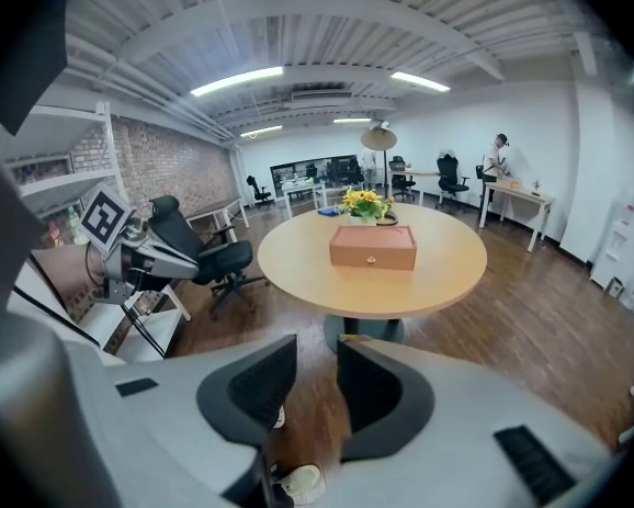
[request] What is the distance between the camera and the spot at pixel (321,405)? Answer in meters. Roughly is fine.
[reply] around 0.73 meters
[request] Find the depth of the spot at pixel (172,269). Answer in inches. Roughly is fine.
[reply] around 8 inches
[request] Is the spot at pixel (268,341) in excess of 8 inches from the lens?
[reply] nope
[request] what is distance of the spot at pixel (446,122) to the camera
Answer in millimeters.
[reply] around 2595 millimeters
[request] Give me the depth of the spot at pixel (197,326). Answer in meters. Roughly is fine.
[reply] around 1.30 meters
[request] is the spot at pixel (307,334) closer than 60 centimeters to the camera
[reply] nope
